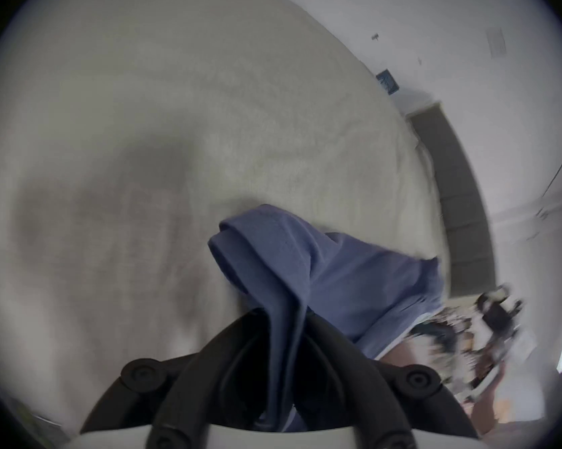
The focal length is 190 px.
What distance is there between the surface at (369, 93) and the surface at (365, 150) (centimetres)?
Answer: roughly 39.9 centimetres
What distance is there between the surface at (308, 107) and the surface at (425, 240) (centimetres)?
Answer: roughly 60.5 centimetres
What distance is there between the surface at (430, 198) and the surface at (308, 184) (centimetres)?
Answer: roughly 82.9 centimetres
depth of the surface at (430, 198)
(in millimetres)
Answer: Roughly 698 millimetres.
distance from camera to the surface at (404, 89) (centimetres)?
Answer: 83.1 centimetres or so.
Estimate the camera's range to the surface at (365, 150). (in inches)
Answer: I'd say 13.1 inches.
